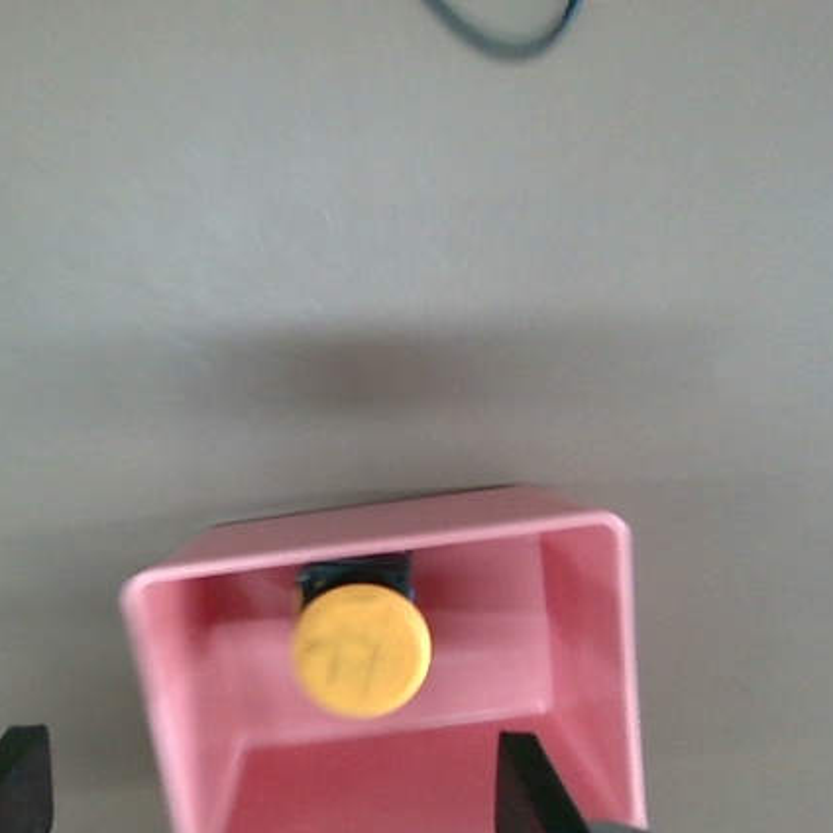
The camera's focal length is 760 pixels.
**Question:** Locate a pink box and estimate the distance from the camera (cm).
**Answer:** <594, 649>, 26.2 centimetres

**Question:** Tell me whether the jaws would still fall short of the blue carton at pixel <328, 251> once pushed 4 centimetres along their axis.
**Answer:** Blue carton not found.

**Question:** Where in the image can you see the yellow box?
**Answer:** Not in the image.

